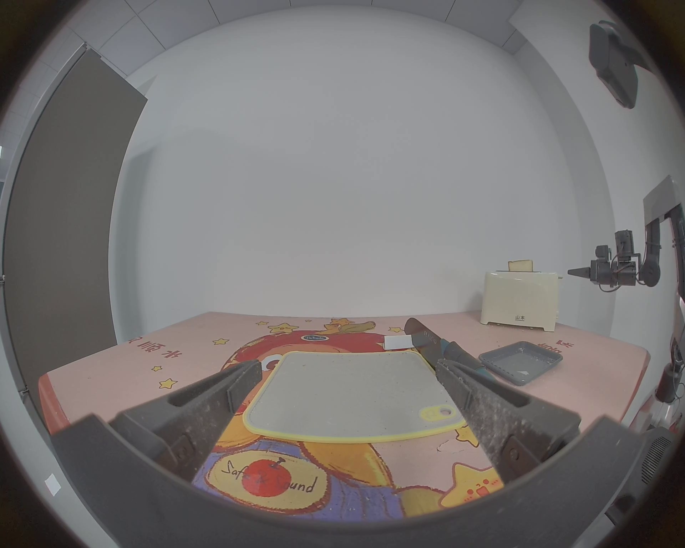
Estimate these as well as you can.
the surface at (481, 379) vs the cutting board @ (350, 392), which is further away
=> Checking the surface at (481, 379) against the cutting board @ (350, 392), the farther from the camera turns out to be the cutting board @ (350, 392).
the surface at (231, 261) vs the surface at (272, 327), which is further away
=> Checking the surface at (231, 261) against the surface at (272, 327), the farther from the camera turns out to be the surface at (231, 261).
the surface at (425, 368) vs the surface at (291, 146), which is further away
=> Checking the surface at (425, 368) against the surface at (291, 146), the farther from the camera turns out to be the surface at (291, 146).
Where along the depth axis is the surface at (193, 189), counting from the camera?
=> Relative to the camera, the surface at (193, 189) sits at a depth of 58.1 cm.
